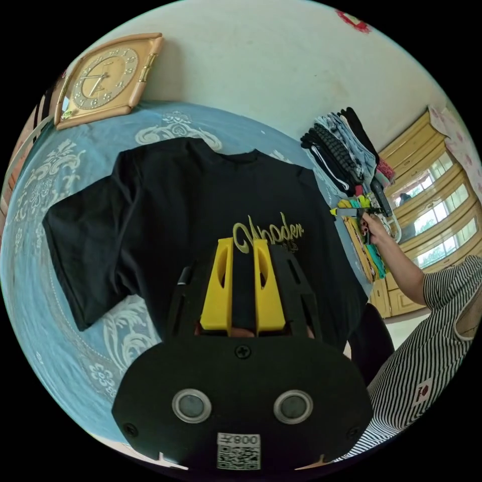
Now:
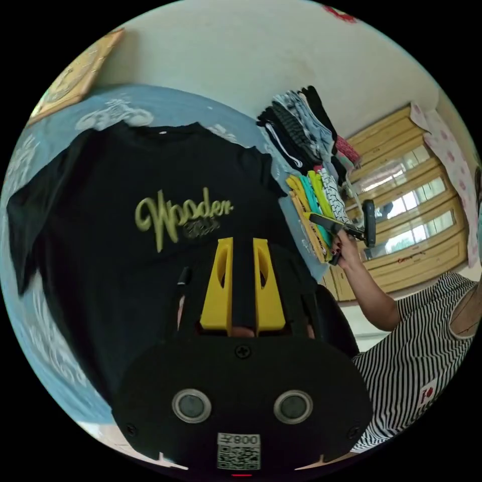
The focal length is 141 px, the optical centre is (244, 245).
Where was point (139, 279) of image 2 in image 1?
[241, 302]
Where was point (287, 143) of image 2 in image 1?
[334, 166]
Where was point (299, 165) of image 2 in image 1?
[347, 188]
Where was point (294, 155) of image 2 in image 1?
[342, 178]
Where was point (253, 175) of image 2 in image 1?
[314, 201]
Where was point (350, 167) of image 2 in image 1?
[386, 184]
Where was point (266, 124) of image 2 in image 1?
[312, 147]
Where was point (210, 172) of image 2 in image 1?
[284, 199]
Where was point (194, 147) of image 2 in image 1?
[266, 172]
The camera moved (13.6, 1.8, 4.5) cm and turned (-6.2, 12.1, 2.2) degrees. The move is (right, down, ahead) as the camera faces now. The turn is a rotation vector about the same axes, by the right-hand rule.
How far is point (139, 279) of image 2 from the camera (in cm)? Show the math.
In image 1: (241, 302)
Lens distortion: too large to triangulate
Depth by eye ≈ 21.4 cm
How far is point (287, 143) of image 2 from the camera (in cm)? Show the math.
In image 1: (334, 166)
Lens distortion: too large to triangulate
Depth by eye ≈ 71.6 cm
